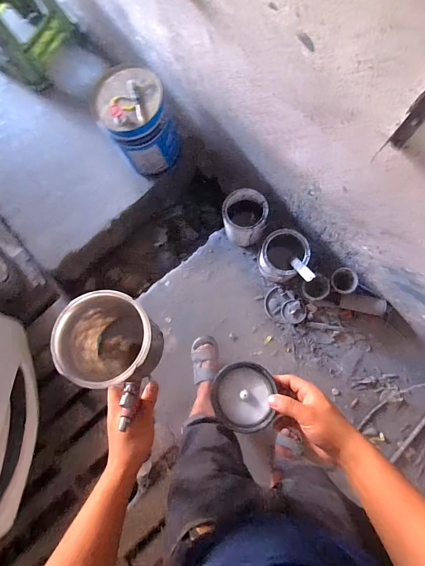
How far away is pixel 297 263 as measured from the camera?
106.4 centimetres

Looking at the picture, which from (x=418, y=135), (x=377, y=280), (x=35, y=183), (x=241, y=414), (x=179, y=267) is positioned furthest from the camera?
(x=35, y=183)

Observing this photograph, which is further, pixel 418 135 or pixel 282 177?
pixel 282 177

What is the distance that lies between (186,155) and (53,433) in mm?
1483

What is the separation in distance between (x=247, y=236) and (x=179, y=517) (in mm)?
971

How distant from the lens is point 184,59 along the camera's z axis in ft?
3.168

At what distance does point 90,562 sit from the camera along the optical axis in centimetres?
32.4

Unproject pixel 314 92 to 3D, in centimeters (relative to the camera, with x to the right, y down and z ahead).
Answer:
(22.4, -41.7, 63.9)

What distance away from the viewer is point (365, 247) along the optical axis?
0.953 metres

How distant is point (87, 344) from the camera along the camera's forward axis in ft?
1.170

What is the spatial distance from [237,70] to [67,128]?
1.030 metres

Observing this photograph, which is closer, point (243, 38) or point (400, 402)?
point (243, 38)

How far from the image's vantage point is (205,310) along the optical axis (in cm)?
125.8

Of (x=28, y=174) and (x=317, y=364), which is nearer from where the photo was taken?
(x=317, y=364)

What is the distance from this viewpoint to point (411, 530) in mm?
303

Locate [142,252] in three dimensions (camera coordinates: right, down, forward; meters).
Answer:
(-0.382, -0.168, 1.597)

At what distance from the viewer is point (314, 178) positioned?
899 millimetres

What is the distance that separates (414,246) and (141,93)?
1049 mm

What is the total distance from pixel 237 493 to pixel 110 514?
247 millimetres

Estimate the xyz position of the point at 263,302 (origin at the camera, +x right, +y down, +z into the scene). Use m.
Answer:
(0.218, 0.085, 1.245)

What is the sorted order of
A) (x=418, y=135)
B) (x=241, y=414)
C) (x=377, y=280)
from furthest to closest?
(x=377, y=280), (x=418, y=135), (x=241, y=414)

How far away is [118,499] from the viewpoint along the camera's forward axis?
376mm

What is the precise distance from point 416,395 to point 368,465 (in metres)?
1.021
